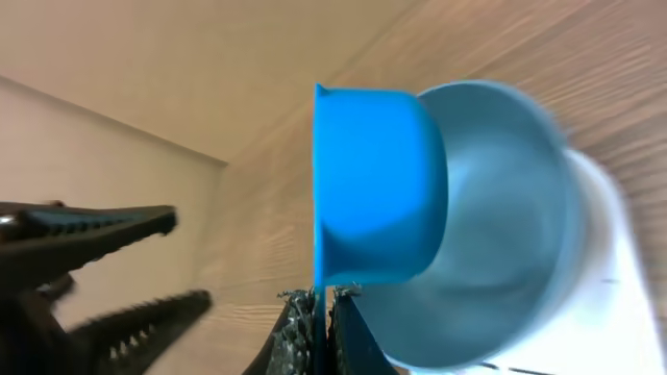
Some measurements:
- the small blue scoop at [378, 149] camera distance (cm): 9.3
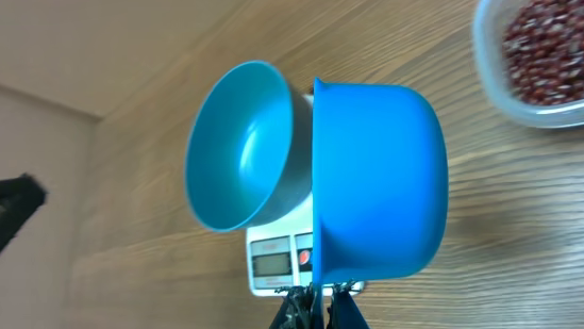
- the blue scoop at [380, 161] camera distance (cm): 9.0
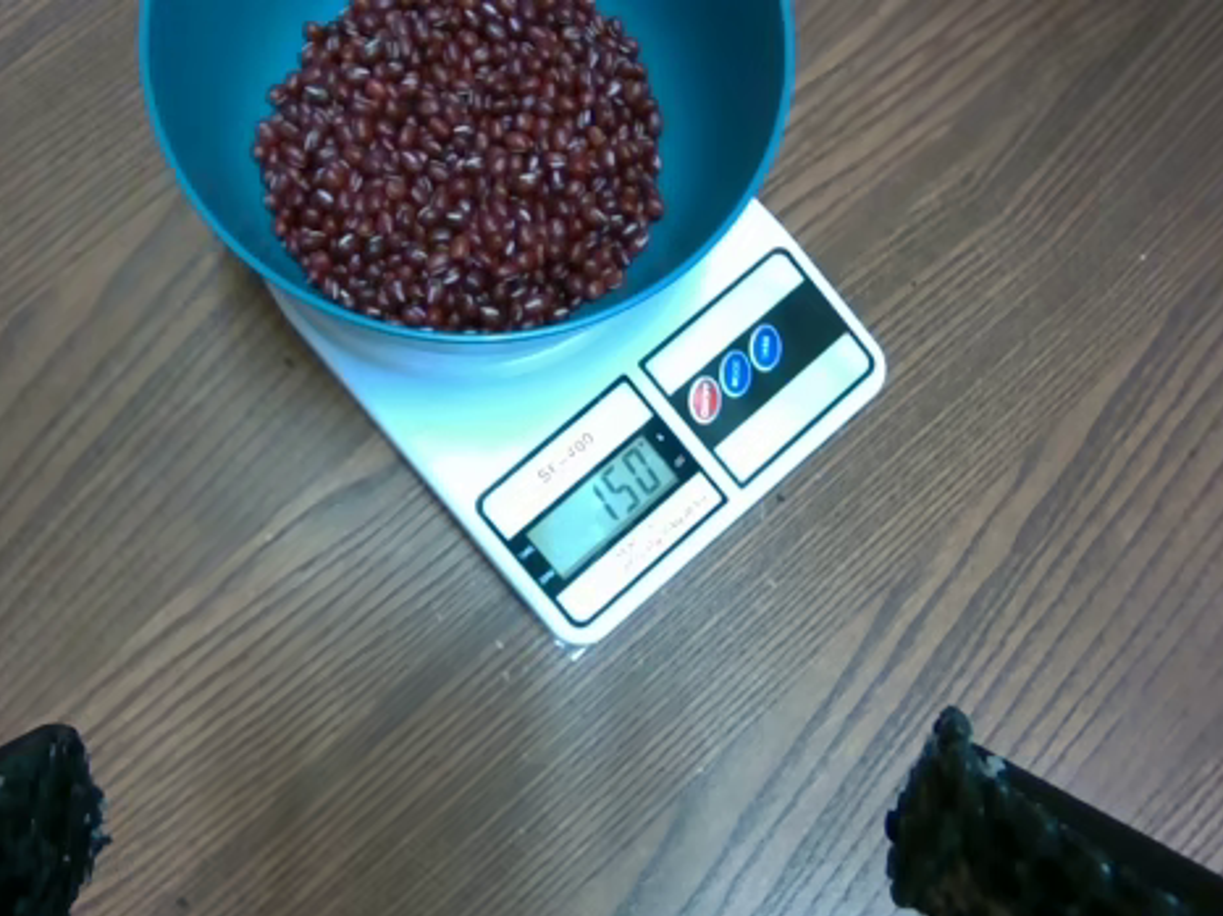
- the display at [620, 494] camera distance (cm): 28.5
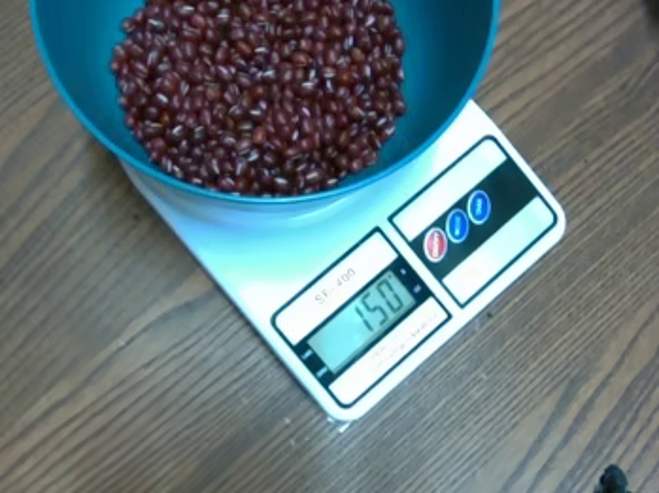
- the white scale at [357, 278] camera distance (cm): 28.5
